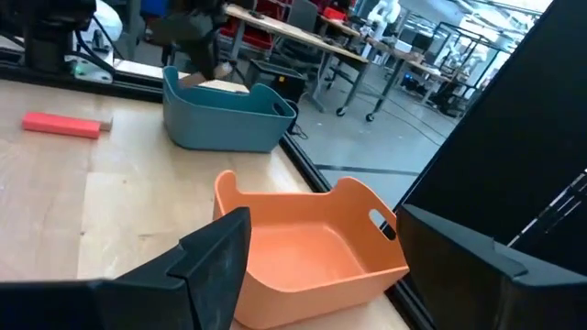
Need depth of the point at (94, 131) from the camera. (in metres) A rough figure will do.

I'd estimate 0.38 m.

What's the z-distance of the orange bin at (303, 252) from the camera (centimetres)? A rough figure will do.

Its depth is about 35 cm.

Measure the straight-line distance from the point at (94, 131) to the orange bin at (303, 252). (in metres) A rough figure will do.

0.30 m or so.

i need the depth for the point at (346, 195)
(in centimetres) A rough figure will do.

Depth: 38 cm.

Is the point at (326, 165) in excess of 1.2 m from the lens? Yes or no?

Yes

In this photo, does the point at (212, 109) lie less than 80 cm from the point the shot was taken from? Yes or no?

Yes

